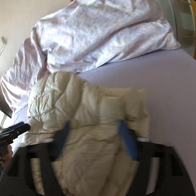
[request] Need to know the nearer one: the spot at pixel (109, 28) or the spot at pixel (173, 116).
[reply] the spot at pixel (173, 116)
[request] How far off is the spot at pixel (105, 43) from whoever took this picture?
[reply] 300 millimetres
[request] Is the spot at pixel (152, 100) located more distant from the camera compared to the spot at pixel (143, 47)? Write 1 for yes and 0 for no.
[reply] 0
